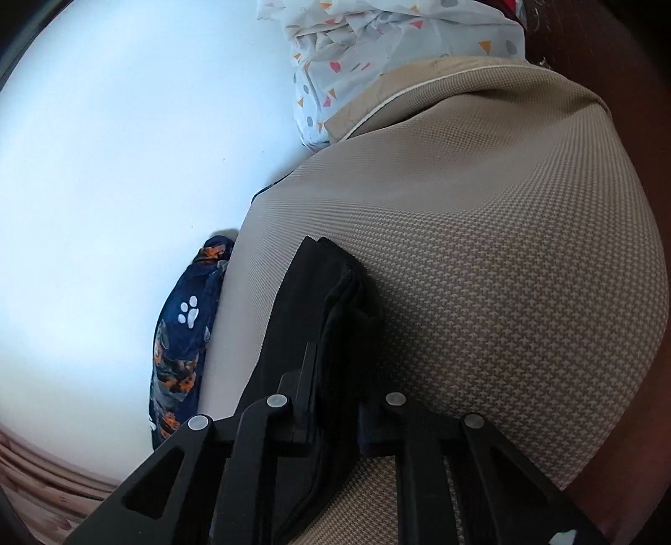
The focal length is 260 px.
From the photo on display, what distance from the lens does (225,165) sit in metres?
0.590

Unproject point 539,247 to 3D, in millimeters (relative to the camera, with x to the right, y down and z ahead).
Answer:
(77, -14, 74)

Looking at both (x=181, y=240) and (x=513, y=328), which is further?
(x=181, y=240)

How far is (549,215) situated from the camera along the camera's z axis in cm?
7.4

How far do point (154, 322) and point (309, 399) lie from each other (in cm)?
76.8

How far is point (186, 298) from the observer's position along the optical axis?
583mm

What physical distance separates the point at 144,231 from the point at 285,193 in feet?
1.571

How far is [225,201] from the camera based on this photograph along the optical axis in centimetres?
62.3

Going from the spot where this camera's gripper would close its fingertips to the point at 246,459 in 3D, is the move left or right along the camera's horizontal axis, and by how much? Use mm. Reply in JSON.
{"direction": "left", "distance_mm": 23}

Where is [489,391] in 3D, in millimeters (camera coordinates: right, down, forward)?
(56, 39, 76)

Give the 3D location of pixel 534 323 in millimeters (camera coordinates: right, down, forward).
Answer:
(69, 13, 68)

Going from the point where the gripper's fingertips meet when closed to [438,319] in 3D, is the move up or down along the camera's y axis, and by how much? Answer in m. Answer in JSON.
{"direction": "up", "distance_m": 0.021}

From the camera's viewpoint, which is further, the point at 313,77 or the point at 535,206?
the point at 313,77

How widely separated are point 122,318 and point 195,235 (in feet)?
1.174

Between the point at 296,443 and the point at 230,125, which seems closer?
the point at 296,443

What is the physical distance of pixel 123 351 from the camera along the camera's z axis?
608mm

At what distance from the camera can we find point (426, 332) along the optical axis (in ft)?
0.359

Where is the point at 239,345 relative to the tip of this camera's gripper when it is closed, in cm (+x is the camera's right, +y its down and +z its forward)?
(-13.4, 4.8, 21.2)

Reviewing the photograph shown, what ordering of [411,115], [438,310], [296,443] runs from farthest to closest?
[411,115] → [438,310] → [296,443]

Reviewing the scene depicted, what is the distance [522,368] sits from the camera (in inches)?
2.67

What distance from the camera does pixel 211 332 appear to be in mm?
587

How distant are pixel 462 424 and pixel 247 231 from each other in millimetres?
503

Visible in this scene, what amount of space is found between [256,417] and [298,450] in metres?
0.016

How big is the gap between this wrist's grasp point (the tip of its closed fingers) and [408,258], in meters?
0.063

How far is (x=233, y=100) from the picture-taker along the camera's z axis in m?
0.527

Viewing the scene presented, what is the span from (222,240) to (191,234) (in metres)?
0.092

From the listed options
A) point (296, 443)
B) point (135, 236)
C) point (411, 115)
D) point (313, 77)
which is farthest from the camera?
point (135, 236)
